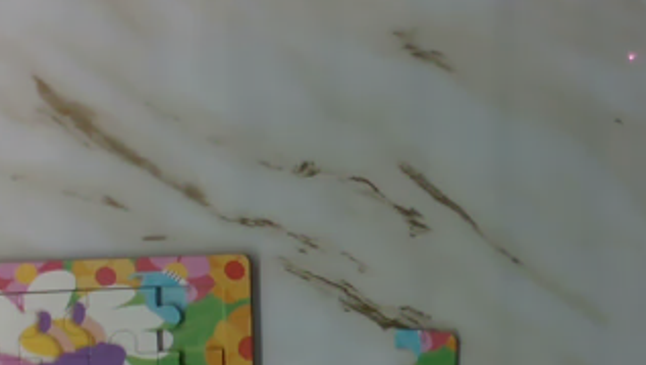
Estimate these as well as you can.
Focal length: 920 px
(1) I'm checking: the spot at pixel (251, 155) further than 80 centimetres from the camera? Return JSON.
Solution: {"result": false}
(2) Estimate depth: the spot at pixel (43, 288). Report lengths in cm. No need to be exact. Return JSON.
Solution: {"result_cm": 42}
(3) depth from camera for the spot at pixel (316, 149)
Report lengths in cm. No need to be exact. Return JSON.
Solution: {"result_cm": 43}
